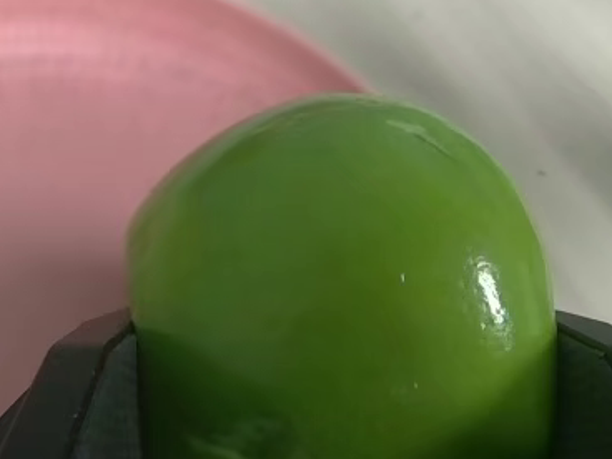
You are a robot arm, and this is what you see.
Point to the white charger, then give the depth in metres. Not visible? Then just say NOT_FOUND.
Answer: NOT_FOUND
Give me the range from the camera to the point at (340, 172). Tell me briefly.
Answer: About 0.087 meters from the camera.
